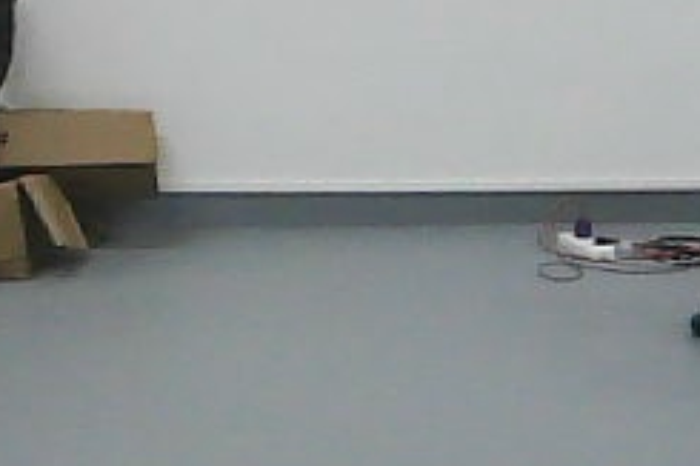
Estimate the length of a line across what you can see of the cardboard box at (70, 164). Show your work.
Actual span ~ 22.9 cm
Opposite edges: (70, 110), (70, 195)
Span in pixels = 195 - 110 = 85 px
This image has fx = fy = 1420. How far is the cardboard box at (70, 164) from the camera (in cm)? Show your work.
Distance from the camera = focal length * actual span / span in pixels = 1420 * 22.9 / 85 = 382.6 cm
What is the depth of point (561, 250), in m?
3.874
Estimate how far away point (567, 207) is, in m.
4.157
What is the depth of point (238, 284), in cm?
358.8
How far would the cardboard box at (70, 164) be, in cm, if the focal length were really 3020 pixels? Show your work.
Distance from the camera = focal length * actual span / span in pixels = 3020 * 22.9 / 85 = 813.6 cm
